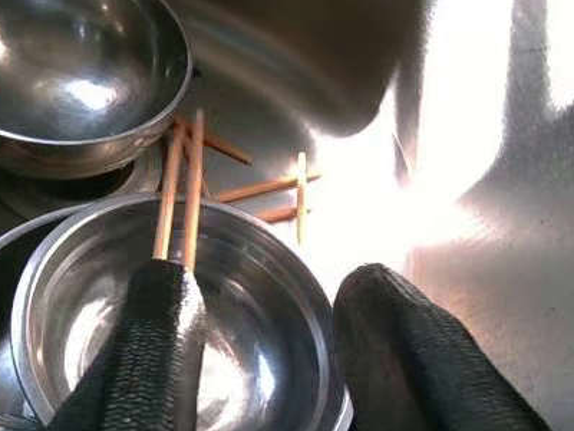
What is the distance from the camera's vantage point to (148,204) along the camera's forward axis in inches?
10.57

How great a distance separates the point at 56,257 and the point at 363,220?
20.2 cm

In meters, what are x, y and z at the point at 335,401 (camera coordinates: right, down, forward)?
(0.020, 0.078, 0.246)

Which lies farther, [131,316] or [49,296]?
[49,296]

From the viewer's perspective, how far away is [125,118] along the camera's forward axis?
0.319 m

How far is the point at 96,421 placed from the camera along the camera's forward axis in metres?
0.059

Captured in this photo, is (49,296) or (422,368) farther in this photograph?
(49,296)

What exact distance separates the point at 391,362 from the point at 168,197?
21.3 centimetres

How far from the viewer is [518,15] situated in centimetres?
28.9

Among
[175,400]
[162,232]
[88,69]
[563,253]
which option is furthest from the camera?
[88,69]

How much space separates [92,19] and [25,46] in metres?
0.042

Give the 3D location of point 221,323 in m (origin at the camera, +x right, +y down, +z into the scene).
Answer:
(-0.032, 0.052, 0.277)

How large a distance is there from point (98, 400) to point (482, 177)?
0.261m

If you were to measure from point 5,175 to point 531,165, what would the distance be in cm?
26.8

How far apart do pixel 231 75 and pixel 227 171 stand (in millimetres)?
72

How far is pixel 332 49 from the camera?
1.279 ft

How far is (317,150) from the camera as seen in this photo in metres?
0.400

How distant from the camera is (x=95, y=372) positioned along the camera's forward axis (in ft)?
0.215

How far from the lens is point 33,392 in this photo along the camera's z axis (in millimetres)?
196

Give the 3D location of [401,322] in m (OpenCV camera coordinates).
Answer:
(0.015, 0.015, 0.081)

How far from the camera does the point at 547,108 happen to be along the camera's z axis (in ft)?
0.873

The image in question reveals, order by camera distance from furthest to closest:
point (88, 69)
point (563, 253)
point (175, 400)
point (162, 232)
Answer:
point (88, 69) > point (162, 232) > point (563, 253) > point (175, 400)

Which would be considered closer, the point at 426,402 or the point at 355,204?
the point at 426,402
